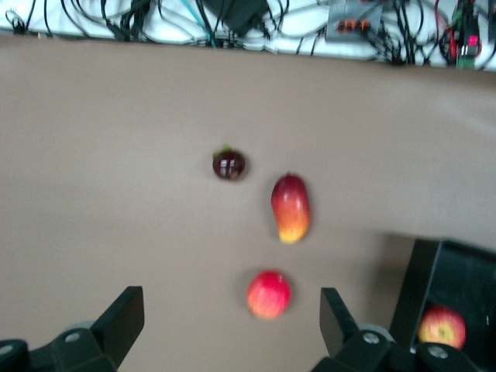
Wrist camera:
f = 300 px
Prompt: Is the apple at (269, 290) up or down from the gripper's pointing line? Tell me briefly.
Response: It's down.

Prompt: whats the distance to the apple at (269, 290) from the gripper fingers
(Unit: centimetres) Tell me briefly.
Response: It's 36.2 centimetres.

